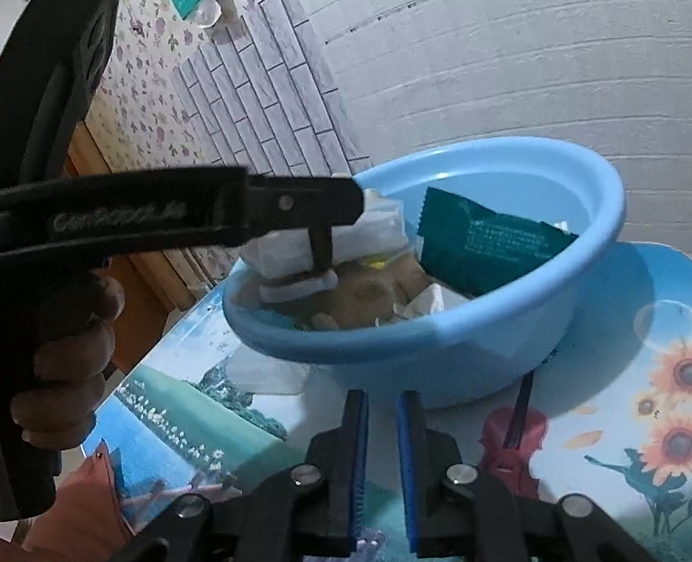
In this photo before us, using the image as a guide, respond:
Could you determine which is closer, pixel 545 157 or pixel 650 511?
pixel 650 511

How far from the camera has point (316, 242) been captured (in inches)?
6.62

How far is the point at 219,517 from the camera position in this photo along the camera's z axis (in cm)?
6.7

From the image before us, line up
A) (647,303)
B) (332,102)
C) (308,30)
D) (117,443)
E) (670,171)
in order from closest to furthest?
(647,303) → (117,443) → (670,171) → (308,30) → (332,102)

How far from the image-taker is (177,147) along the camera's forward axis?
1.328 meters

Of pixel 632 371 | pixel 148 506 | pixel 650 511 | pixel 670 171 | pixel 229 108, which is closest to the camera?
pixel 650 511

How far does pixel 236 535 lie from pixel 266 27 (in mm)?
1029

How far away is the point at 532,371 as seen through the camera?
7.72 inches

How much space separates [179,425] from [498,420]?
0.863ft

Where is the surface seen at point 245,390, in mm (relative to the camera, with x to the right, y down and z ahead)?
(-83, 88, 292)

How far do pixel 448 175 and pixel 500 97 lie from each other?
1.527 ft

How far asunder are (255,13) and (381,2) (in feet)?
1.176

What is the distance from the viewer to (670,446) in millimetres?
115

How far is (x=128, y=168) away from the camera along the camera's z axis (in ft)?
5.521

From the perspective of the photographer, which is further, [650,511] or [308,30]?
[308,30]

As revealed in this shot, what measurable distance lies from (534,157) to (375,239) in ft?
0.519

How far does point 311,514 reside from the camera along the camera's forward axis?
6.9cm

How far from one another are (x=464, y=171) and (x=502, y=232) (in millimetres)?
156

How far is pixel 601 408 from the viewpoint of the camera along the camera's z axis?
154 millimetres

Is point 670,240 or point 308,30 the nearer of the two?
point 670,240

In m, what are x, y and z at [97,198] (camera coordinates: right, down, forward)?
(-0.059, -0.020, 0.074)

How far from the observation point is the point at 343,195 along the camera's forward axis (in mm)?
136

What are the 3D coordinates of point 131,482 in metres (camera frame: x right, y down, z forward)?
(-0.190, 0.168, 0.252)
